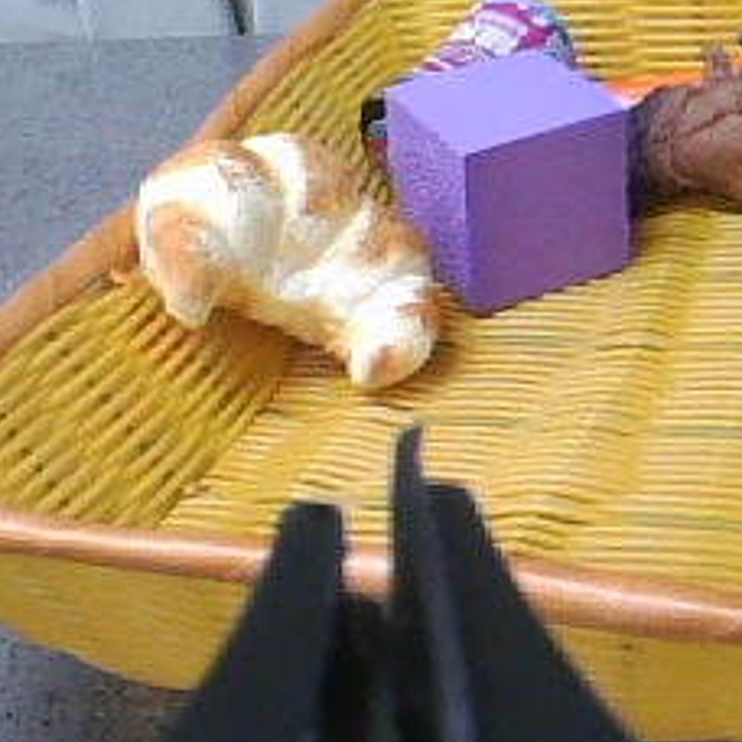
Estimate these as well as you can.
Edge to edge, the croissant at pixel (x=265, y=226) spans 6 cm.
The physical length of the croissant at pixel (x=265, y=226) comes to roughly 9 cm.
